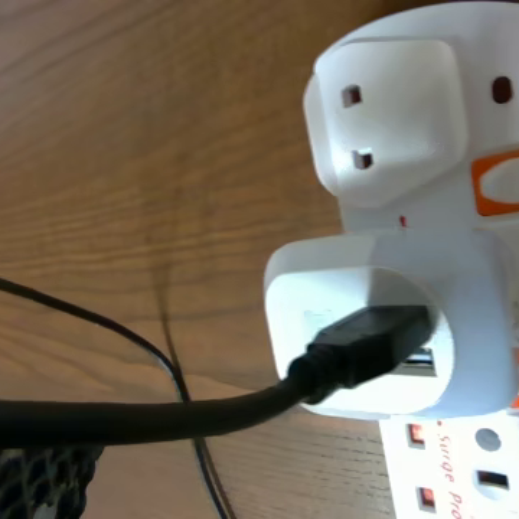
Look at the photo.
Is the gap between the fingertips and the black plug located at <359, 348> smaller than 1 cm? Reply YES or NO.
NO
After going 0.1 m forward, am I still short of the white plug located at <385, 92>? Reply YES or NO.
NO
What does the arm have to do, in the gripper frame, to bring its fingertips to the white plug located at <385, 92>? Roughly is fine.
2 cm to the right, 6 cm up, 6 cm forward
